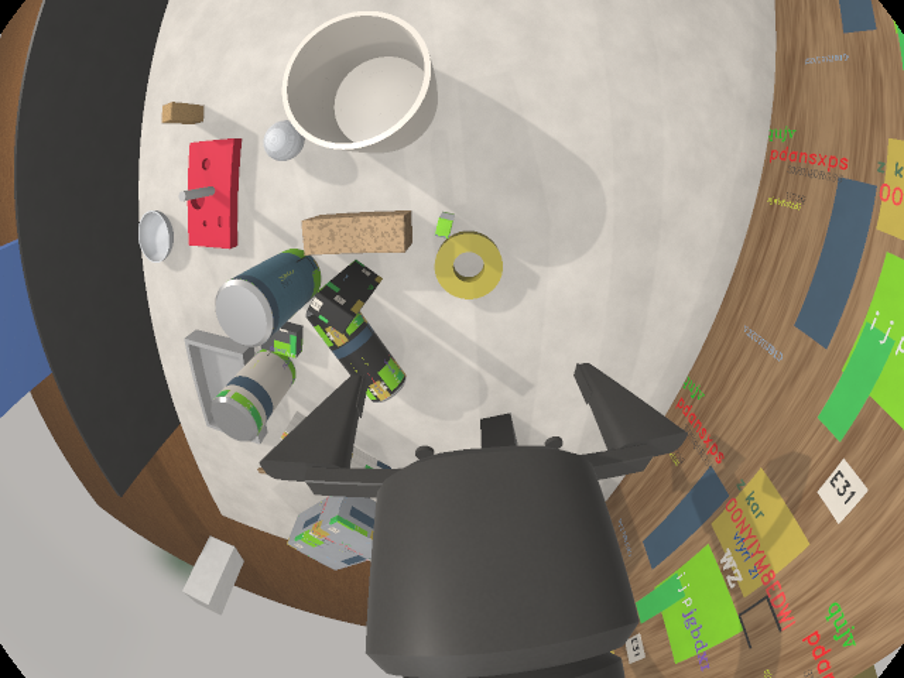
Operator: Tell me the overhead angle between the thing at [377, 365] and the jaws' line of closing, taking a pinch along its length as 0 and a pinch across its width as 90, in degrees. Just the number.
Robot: 62
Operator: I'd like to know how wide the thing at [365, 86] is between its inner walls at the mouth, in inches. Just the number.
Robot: 4.2
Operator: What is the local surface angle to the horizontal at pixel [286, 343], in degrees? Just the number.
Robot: 0
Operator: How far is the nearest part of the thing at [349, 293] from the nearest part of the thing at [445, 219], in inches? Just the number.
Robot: 3.3
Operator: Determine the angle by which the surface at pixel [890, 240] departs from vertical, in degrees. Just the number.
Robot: 0
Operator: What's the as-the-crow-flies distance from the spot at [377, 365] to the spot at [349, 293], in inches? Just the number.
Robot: 3.9
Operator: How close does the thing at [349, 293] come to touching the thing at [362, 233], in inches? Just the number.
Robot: 0.7
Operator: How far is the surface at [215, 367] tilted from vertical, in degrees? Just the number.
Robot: 90
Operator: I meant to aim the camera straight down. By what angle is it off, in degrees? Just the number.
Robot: 27
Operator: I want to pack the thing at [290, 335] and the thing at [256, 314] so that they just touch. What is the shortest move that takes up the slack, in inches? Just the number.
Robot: 1.2
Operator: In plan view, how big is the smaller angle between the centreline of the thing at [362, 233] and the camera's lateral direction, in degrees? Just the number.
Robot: 1
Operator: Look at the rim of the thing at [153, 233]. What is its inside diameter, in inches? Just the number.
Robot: 2.8
